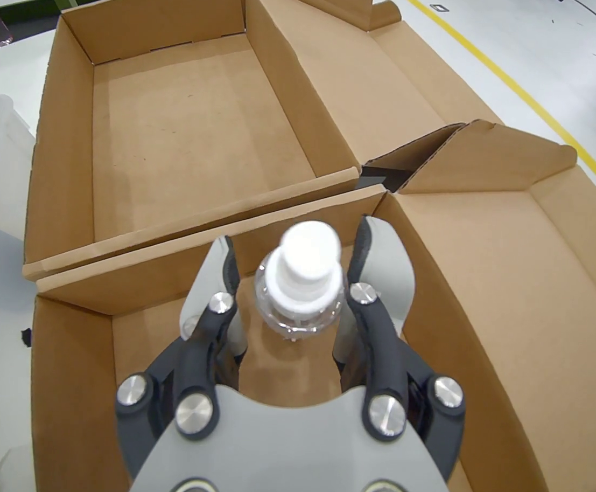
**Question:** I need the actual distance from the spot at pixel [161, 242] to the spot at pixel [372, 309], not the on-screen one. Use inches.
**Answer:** 5.0

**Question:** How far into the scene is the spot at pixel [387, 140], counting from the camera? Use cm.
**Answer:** 20.4

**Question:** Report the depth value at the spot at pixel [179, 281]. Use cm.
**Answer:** 17.7

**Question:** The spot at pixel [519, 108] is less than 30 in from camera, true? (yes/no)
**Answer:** no

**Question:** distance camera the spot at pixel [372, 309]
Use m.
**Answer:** 0.083

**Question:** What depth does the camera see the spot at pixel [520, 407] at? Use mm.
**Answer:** 117

